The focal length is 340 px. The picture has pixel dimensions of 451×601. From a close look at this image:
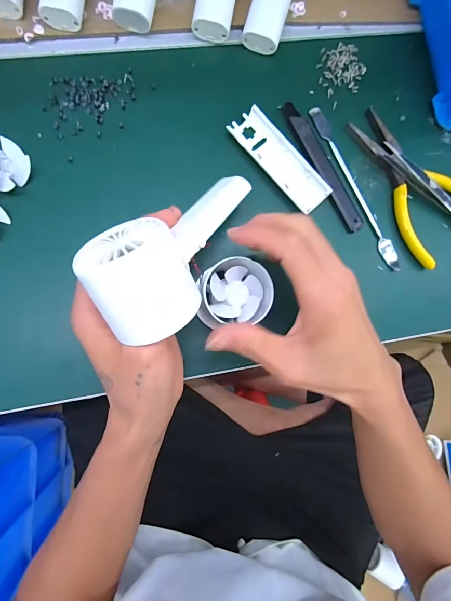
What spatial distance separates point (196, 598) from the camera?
26.5 centimetres

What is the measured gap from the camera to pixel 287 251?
206mm

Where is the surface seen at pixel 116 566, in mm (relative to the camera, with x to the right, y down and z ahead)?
(-88, 215, 277)

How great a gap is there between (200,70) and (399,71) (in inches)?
7.77

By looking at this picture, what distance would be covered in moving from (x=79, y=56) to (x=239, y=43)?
0.14 meters

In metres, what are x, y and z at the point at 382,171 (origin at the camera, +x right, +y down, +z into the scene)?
(0.147, -0.121, 0.323)

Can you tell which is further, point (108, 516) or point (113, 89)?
point (113, 89)

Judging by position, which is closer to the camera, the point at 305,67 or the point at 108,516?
the point at 108,516

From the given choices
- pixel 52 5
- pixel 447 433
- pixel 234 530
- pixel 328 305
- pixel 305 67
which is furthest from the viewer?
pixel 447 433

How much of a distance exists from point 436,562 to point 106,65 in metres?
0.52

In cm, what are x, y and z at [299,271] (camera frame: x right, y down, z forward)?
(4.4, -1.7, 20.7)

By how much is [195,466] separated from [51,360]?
28.0 centimetres

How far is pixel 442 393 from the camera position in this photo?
779mm

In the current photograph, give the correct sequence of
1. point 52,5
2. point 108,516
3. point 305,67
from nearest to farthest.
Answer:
point 108,516, point 52,5, point 305,67

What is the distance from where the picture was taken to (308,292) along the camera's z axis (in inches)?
8.18

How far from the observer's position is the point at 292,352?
0.22 metres

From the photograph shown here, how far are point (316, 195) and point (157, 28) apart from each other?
0.686 ft

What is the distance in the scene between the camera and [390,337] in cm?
32.0

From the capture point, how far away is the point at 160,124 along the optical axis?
0.30m

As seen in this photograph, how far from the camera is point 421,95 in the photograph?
0.34m

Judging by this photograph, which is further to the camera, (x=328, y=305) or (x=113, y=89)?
(x=113, y=89)

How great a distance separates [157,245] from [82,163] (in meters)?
0.16

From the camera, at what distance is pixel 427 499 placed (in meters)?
0.28
